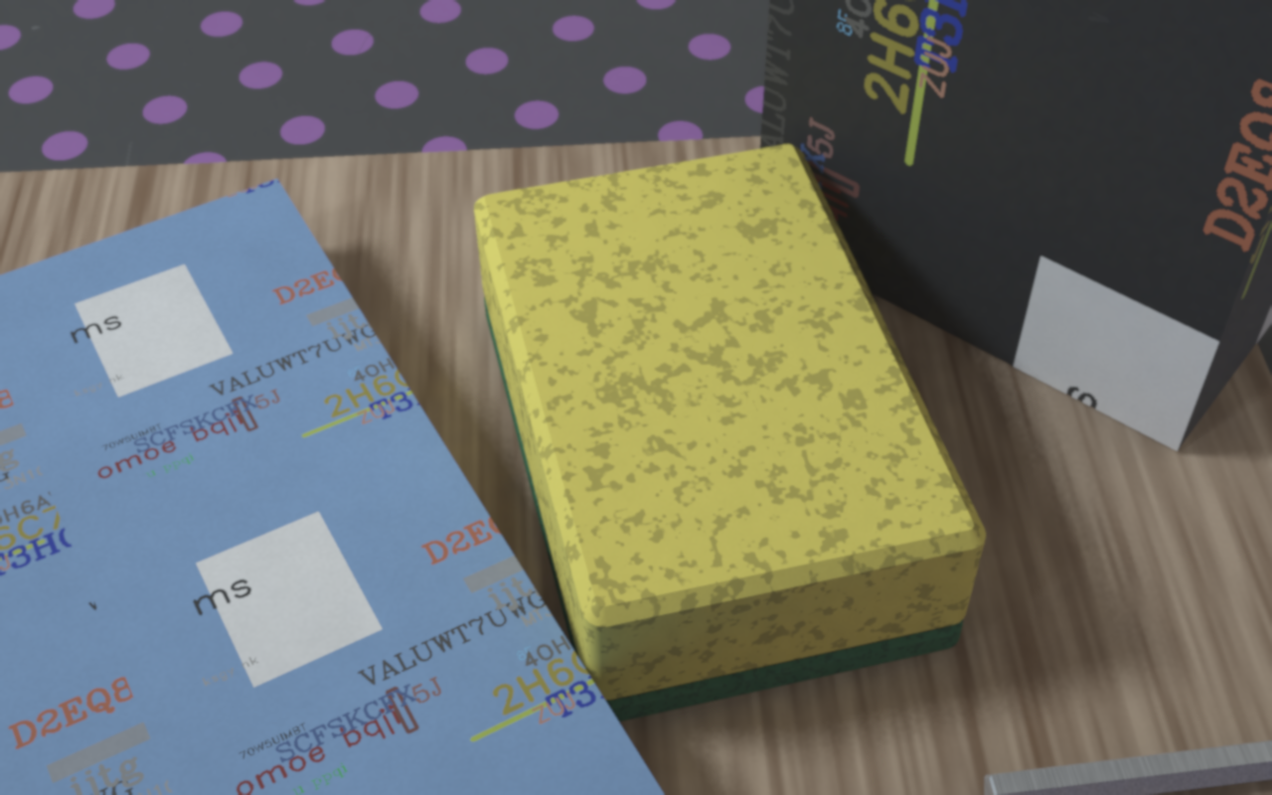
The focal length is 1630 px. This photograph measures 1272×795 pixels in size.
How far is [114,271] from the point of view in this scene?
288 mm

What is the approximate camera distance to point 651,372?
253 mm

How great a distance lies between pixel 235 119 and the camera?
34.4cm

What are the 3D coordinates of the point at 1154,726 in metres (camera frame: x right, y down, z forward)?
(0.078, 0.050, 0.245)

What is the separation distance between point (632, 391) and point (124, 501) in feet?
0.267

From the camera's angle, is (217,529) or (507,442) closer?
(217,529)

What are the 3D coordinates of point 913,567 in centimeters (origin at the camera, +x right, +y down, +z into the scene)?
(4.0, 2.4, 23.3)

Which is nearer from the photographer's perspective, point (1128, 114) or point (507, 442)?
point (1128, 114)

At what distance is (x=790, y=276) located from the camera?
267mm

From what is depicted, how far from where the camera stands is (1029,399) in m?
0.288

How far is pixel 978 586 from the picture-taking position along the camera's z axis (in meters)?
0.262

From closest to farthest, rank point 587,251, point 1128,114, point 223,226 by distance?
1. point 1128,114
2. point 587,251
3. point 223,226

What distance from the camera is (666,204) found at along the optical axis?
279 millimetres

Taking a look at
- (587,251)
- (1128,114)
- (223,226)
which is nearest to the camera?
(1128,114)

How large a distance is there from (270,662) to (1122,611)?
13.2cm

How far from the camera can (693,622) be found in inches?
9.03

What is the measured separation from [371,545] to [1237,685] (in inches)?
5.30

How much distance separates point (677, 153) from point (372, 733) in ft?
0.493

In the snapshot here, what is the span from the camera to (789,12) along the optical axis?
274 millimetres

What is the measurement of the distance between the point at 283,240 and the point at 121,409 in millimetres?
45

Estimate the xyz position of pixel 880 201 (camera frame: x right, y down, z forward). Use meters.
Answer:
(0.043, -0.035, 0.288)

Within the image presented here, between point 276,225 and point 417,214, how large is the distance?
0.034m
